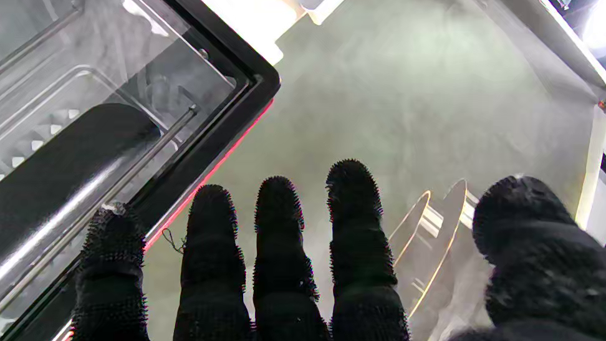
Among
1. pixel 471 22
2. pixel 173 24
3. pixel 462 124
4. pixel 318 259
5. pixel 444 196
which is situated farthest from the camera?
pixel 471 22

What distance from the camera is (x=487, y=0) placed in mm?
1110

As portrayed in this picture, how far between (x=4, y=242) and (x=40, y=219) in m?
0.013

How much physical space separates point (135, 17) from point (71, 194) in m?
0.127

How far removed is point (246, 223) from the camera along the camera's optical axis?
2.061ft

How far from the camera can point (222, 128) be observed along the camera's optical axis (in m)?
0.179

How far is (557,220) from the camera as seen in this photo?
74 mm

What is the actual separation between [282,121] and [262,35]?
192 millimetres

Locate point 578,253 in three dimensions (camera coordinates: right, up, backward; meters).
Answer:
(0.051, -0.015, -0.065)

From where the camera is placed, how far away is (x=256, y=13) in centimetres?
72.6

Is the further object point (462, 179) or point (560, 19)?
point (560, 19)

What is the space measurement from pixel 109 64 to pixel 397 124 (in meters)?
0.660

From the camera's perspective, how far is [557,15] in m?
1.248

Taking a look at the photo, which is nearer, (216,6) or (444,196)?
(216,6)

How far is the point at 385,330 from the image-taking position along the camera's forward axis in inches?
3.67

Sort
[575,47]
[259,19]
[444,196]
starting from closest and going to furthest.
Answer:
[259,19] → [444,196] → [575,47]

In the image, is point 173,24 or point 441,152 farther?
point 441,152

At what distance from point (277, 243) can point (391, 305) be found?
0.132 ft

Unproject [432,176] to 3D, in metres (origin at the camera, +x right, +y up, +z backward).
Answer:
(0.302, -0.013, -0.817)

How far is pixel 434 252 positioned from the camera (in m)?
0.757

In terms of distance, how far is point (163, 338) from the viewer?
53.0 cm

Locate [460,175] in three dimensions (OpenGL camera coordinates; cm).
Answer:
(38.1, -1.2, -84.8)

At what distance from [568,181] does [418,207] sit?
21.47 inches
